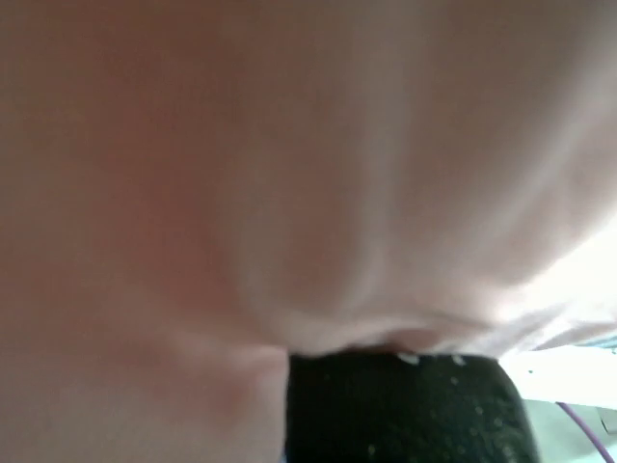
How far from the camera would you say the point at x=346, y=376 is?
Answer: About 3.3 cm
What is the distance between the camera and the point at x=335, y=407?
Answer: About 3.1 cm
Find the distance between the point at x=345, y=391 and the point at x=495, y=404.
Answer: About 1.2 cm
